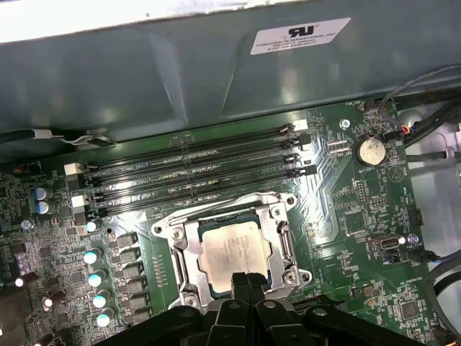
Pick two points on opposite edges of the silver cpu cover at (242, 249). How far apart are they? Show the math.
Real size: about 8.2 cm
Opposite edges: (174, 264), (292, 240)
Size in the image = sqrt((292 - 174)^2 + (264 - 240)^2) = 120 px
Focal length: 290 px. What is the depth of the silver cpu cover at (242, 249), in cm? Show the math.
Depth = focal length * real size / size in the image = 290 * 8.2 / 120 = 19.8 cm
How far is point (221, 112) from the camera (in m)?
0.18
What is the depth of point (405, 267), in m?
0.21
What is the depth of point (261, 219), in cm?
19.5
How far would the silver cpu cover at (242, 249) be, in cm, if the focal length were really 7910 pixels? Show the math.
Depth = focal length * real size / size in the image = 7910 * 8.2 / 120 = 540.5 cm
